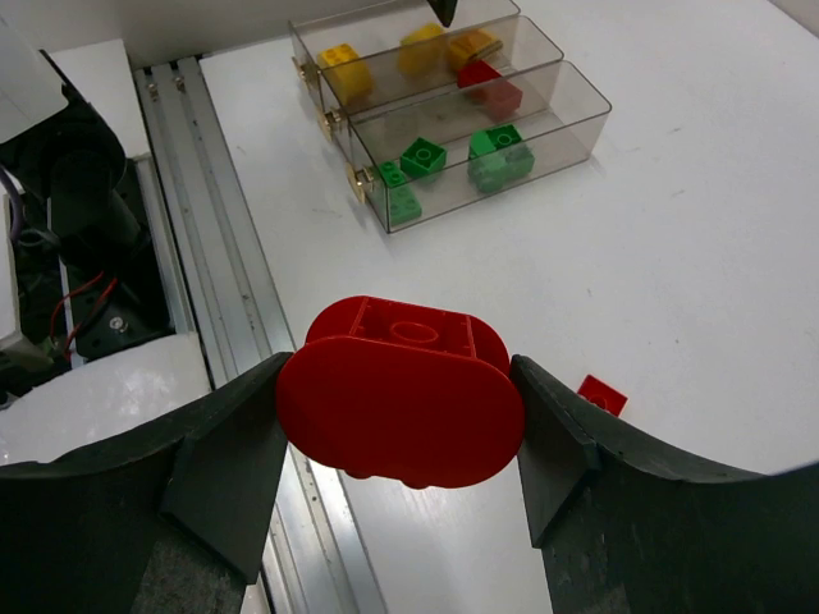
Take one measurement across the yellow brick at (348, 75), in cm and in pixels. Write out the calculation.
True span ≈ 5.6 cm
Opposite edges: (332, 47), (360, 96)
Apparent span = √((360 - 332)² + (96 - 47)²) = 56 px
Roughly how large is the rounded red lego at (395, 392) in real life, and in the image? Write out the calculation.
True span ≈ 5.9 cm
Opposite edges: (281, 372), (522, 415)
Apparent span = √((522 - 281)² + (415 - 372)²) = 245 px
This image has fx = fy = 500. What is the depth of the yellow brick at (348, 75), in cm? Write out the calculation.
Depth = focal length × true span / apparent span = 500 × 5.6 / 56 = 50.0 cm
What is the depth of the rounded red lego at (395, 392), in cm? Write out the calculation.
Depth = focal length × true span / apparent span = 500 × 5.9 / 245 = 12.0 cm
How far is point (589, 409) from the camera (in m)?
0.100
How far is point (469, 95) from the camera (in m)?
0.460
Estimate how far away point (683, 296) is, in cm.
41.9
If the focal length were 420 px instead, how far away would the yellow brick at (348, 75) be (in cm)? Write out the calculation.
Depth = focal length × true span / apparent span = 420 × 5.6 / 56 = 42.0 cm
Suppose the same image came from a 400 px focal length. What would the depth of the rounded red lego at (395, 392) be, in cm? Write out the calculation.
Depth = focal length × true span / apparent span = 400 × 5.9 / 245 = 9.6 cm
